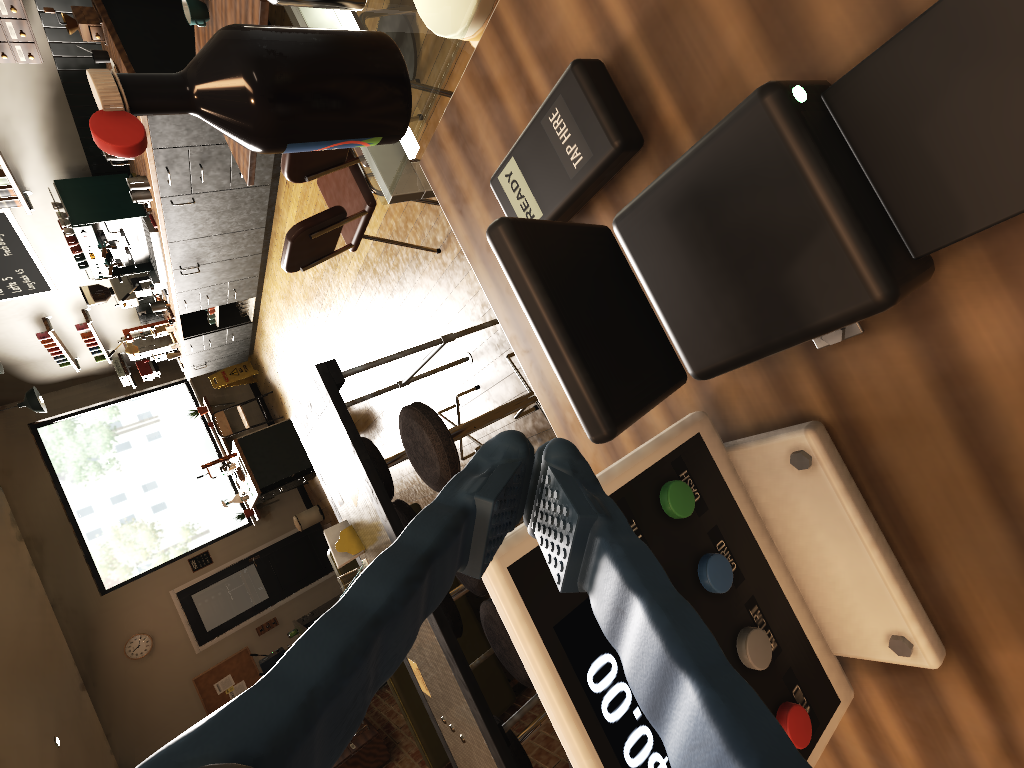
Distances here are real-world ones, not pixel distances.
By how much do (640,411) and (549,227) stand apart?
10.8cm

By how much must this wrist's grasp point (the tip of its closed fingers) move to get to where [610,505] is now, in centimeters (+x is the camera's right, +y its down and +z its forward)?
(2.2, 0.3, -3.3)

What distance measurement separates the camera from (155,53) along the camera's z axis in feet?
9.278

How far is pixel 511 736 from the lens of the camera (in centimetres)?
231.7

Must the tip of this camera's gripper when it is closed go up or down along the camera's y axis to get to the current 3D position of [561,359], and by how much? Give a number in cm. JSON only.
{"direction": "up", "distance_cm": 4.3}

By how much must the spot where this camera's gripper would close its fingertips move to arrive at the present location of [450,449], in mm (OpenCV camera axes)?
(-217, 194, 1573)

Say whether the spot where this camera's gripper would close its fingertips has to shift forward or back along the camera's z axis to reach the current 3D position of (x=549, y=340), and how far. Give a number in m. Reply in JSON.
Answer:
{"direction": "forward", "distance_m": 0.065}

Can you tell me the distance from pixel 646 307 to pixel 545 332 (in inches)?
4.57

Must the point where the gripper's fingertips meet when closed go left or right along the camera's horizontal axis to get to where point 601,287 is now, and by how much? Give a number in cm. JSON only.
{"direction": "right", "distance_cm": 4.5}

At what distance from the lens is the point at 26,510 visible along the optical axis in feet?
20.899

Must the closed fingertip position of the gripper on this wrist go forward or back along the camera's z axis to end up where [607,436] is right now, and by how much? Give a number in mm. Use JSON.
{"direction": "forward", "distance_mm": 61}

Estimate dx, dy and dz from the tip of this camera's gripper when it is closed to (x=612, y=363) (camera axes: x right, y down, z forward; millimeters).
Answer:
(45, -42, 85)

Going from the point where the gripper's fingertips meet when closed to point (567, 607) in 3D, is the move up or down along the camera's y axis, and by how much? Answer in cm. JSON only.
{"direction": "down", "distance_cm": 9.9}

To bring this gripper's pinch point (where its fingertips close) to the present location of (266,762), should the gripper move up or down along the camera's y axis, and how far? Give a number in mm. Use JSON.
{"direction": "down", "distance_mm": 18}

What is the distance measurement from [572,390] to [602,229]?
14.0 centimetres

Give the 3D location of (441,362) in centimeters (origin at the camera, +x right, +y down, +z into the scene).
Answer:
(-42.2, -12.9, 304.4)

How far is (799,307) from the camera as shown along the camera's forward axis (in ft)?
0.893

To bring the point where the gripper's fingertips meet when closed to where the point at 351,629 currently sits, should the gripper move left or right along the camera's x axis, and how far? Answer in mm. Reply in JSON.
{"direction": "left", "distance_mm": 33}

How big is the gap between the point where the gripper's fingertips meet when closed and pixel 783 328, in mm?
191

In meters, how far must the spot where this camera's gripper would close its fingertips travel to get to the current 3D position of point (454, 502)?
0.047
